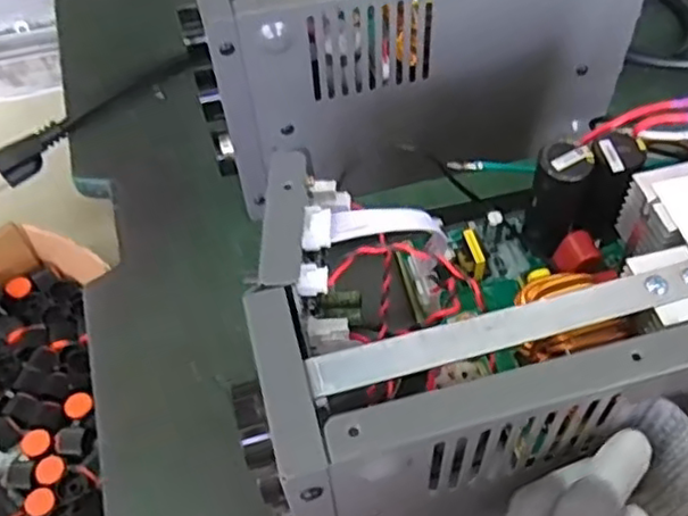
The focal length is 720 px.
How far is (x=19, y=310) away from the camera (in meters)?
0.532

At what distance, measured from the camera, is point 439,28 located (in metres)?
0.395

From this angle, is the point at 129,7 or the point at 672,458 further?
the point at 129,7

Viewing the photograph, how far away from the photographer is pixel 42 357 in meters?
0.511

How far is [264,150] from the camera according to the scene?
0.428 metres

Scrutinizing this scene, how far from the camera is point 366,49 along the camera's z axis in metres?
0.394

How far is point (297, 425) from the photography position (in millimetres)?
231

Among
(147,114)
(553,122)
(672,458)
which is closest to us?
(672,458)

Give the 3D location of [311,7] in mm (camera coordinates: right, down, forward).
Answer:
(-16, -126, 367)

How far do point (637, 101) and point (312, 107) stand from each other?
27.8 centimetres

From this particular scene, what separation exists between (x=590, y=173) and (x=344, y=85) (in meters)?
0.156

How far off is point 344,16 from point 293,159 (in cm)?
11.7

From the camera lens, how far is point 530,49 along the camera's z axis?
42.9 cm

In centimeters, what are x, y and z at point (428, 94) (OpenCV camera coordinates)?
(5.1, -9.8, 43.1)

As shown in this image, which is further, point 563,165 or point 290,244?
point 563,165

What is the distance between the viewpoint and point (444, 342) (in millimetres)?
255

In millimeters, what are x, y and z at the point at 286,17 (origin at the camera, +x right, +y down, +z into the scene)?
(-28, -121, 367)

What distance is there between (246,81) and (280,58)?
0.074 feet

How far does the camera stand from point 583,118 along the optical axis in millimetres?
484

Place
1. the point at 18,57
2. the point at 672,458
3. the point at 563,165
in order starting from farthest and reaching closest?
the point at 18,57, the point at 563,165, the point at 672,458

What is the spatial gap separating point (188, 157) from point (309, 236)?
0.807 ft

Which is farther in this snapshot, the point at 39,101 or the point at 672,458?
the point at 39,101

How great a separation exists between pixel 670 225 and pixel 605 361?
0.257 ft
